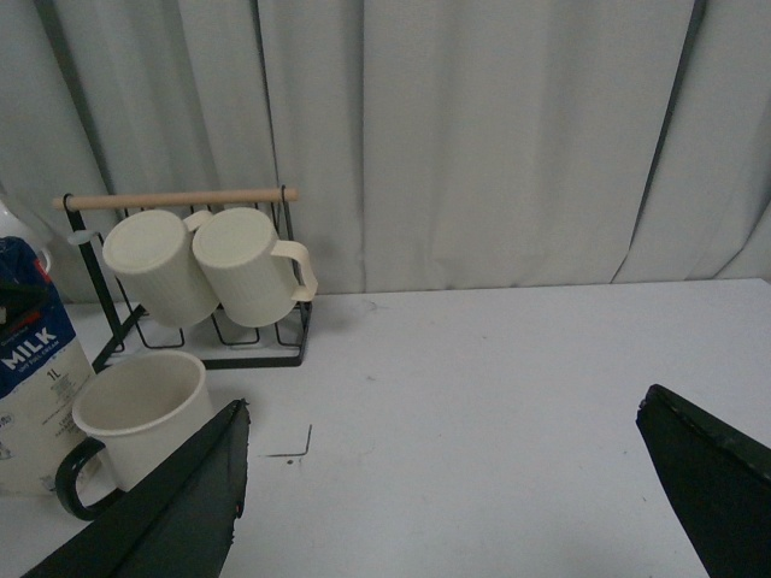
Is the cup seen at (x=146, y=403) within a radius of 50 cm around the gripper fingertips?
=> yes
